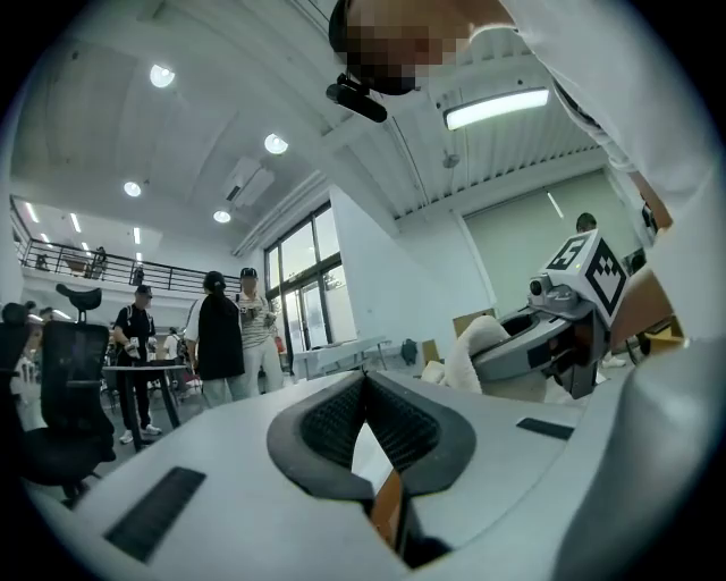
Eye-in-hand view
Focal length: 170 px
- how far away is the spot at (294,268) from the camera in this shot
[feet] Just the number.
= 16.0
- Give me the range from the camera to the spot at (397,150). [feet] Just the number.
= 5.5
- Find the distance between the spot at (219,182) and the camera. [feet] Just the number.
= 11.6
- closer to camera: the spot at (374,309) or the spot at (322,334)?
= spot at (374,309)
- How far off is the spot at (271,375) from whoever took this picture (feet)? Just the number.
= 5.5
